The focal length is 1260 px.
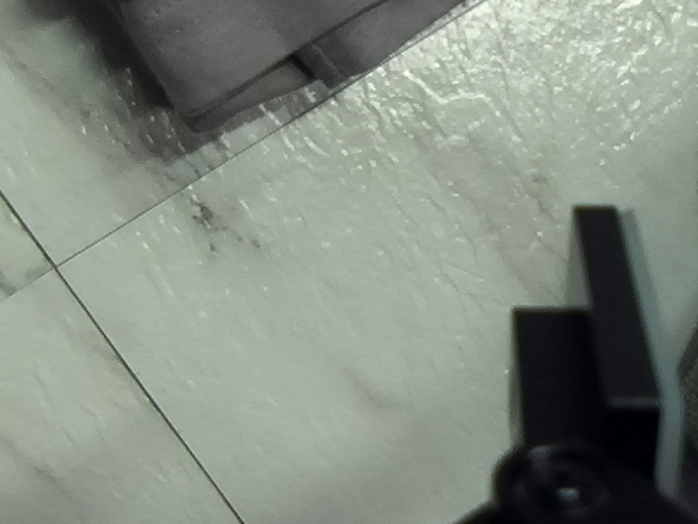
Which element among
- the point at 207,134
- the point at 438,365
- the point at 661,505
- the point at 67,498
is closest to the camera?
the point at 661,505

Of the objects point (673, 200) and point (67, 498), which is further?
point (673, 200)

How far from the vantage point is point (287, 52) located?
0.315 meters

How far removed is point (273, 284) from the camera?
1.219 ft

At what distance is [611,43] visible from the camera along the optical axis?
0.380m

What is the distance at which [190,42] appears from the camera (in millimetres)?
303

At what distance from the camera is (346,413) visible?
0.397 meters

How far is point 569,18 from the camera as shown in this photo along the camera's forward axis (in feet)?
1.221

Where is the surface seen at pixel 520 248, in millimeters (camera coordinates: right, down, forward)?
(55, -4, 396)

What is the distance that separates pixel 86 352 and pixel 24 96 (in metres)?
0.075

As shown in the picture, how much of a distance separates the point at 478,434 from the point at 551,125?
0.351ft

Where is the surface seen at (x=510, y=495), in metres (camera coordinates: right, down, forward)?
(0.013, 0.019, 0.104)

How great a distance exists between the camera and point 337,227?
37.2 cm

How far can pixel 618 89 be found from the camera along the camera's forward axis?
1.270 feet

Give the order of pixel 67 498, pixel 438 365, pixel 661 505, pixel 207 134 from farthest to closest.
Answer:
pixel 438 365, pixel 67 498, pixel 207 134, pixel 661 505

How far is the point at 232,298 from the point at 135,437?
0.050m

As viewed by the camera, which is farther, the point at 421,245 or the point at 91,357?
the point at 421,245

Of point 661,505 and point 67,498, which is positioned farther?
point 67,498

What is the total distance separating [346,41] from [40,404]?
135mm

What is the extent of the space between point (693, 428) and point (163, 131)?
21.4 cm

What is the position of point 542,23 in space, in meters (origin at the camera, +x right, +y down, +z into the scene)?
(0.058, -0.071, 0.369)

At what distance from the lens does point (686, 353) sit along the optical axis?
439 mm

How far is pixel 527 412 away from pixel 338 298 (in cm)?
25.9
